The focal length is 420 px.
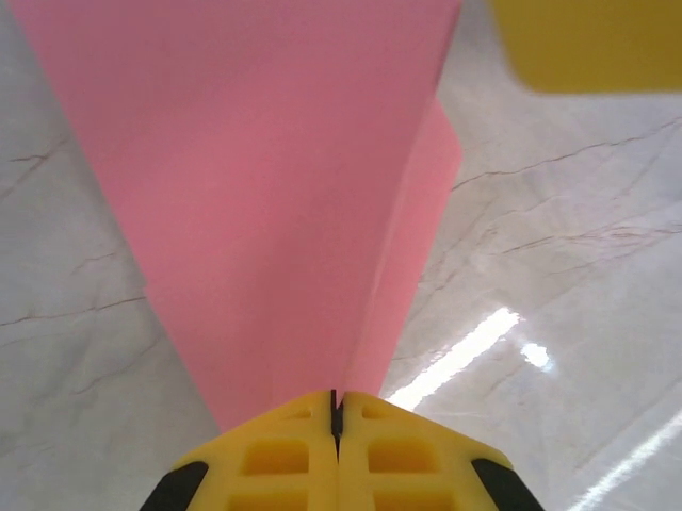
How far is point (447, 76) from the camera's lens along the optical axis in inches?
4.85

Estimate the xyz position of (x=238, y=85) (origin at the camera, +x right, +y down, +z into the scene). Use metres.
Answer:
(-0.026, -0.046, 0.112)

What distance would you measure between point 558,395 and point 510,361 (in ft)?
0.065

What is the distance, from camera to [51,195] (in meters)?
0.104

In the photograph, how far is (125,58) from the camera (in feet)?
0.349

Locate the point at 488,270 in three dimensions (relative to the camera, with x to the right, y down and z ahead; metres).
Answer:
(0.046, 0.004, 0.125)

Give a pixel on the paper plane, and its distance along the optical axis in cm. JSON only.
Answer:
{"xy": [277, 213], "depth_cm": 11.5}

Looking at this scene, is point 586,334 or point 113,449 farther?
point 586,334

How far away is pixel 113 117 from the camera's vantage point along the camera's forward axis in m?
0.106

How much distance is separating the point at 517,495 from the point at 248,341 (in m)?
0.076

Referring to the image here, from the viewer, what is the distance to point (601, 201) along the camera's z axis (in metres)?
0.132

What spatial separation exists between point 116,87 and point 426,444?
10.9 centimetres

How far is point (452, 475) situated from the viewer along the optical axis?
5.8cm

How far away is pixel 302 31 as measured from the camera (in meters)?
0.116

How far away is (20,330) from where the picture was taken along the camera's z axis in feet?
0.335

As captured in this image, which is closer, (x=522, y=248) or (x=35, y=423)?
(x=35, y=423)

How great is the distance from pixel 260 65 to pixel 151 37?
2.8 centimetres
